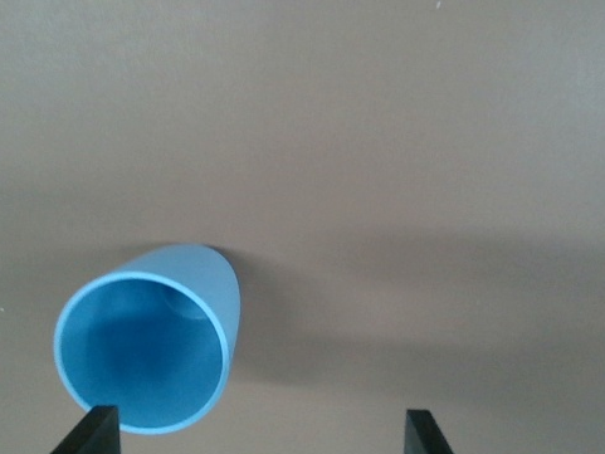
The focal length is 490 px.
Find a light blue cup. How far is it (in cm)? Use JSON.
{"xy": [146, 336], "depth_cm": 28.5}
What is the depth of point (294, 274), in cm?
31.5
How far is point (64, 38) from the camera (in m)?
0.283
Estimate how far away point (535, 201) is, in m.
0.300
